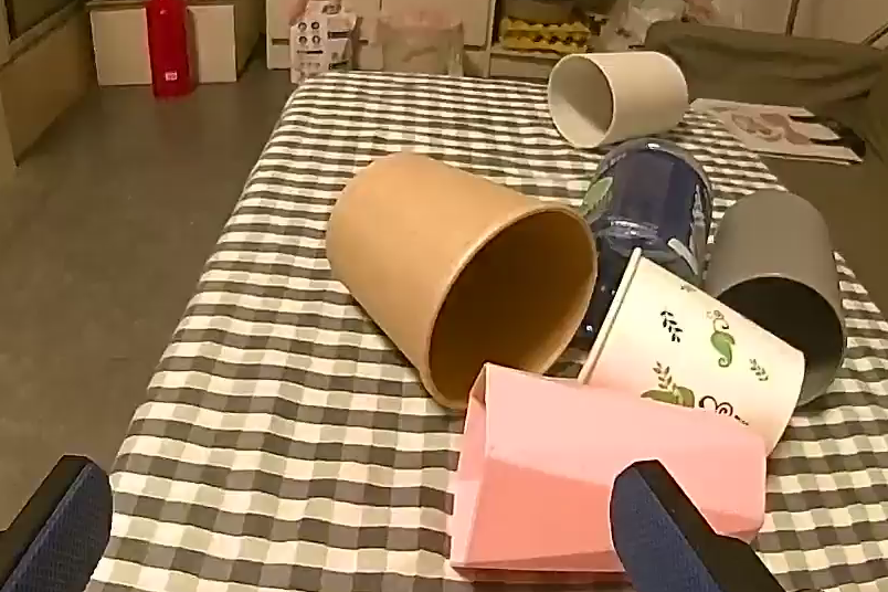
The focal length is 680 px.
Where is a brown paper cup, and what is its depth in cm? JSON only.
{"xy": [452, 265], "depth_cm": 22.8}
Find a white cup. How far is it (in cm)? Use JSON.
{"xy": [617, 94], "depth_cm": 44.9}
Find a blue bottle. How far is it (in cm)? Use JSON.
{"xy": [651, 199], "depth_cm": 29.0}
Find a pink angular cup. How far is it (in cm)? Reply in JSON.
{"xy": [595, 475], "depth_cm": 17.7}
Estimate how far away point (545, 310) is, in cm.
28.7
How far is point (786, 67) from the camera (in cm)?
111.9
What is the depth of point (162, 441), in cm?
25.1
